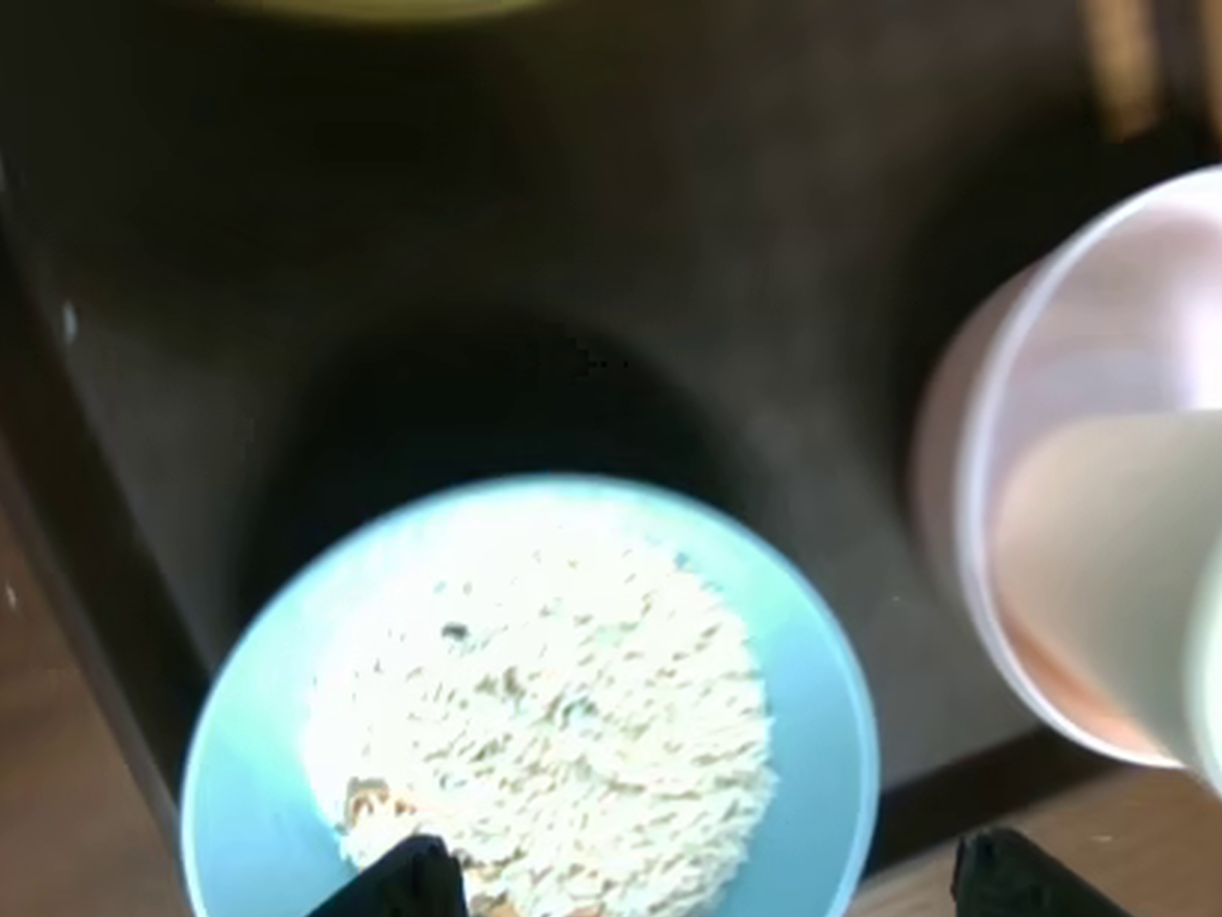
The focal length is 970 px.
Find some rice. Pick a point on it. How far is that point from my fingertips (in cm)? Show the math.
Where the fingertips would meet: at (690, 882), depth ~ 9.5 cm
Rice: at (536, 712), depth ~ 21.0 cm
Forward = object depth - fingertip depth = 21.0 - 9.5 = 11.5 cm
Right of the fingertips ~ -3.5 cm
Down from the fingertips ~ 0.4 cm
Total distance = sqrt(forward**2 + right**2 + down**2) = sqrt(11.5**2 + (-3.5)**2 + 0.4**2) = 12.0 cm
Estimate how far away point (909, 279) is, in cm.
21.6
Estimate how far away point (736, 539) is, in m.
0.187
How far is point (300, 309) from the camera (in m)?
0.187
